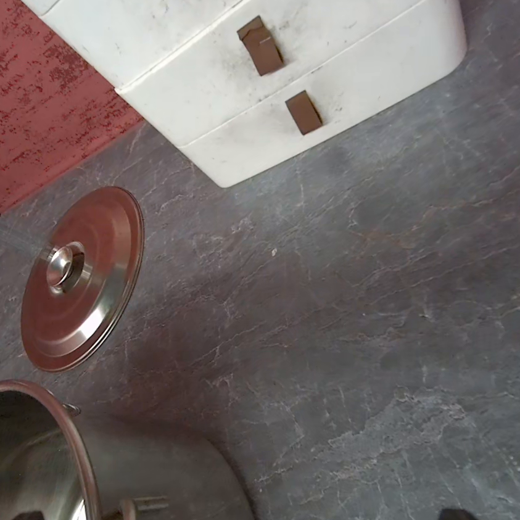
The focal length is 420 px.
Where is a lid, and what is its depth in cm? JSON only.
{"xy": [83, 275], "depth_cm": 56.8}
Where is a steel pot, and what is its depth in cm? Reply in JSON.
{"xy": [9, 460], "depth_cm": 36.4}
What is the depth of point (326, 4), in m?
0.302
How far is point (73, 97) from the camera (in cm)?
63.8
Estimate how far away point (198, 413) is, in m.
0.401
